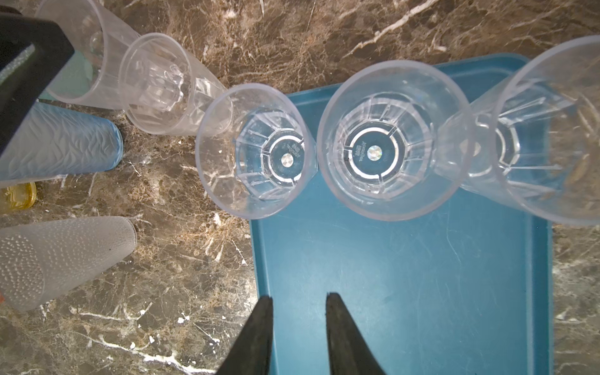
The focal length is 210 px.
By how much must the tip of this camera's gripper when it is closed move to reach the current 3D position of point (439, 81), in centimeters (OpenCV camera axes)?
(7.4, -10.3, 1.7)

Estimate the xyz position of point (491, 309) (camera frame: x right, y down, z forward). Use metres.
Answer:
(0.180, 0.108, 0.197)

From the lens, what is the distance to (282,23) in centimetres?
22.1

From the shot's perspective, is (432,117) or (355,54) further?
(355,54)

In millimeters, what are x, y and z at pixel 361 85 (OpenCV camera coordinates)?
(37, -56, 126)

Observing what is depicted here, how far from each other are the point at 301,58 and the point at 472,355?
12.75 inches

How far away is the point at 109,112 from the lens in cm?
28.0

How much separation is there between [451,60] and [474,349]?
0.839 ft

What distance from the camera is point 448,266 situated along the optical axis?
0.660 feet

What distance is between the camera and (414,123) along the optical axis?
0.545 ft

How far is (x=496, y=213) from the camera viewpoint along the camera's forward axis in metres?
0.19

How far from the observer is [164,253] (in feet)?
0.93

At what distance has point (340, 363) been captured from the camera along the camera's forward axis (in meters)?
0.07

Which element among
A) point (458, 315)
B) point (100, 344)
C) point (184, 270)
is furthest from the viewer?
point (100, 344)

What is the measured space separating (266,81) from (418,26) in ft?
0.50

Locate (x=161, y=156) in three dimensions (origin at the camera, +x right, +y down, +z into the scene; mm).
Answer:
(-175, -36, 269)

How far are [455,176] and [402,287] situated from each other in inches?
5.51

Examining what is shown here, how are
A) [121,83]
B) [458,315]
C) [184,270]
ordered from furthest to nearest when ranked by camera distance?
[184,270] > [458,315] > [121,83]

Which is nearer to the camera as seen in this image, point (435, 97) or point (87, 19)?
point (435, 97)

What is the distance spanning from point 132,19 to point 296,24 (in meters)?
0.21

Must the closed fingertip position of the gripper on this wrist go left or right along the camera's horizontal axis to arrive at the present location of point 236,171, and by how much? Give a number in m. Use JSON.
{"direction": "left", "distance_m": 0.054}

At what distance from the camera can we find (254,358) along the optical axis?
0.205 ft

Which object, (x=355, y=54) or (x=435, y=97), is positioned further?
(x=355, y=54)

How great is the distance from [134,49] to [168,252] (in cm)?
22.0

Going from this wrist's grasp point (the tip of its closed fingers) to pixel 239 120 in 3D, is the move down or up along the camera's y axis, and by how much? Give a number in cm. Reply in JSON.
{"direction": "up", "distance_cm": 9.9}

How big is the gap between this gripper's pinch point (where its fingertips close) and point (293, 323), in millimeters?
178

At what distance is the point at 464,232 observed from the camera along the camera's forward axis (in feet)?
0.64
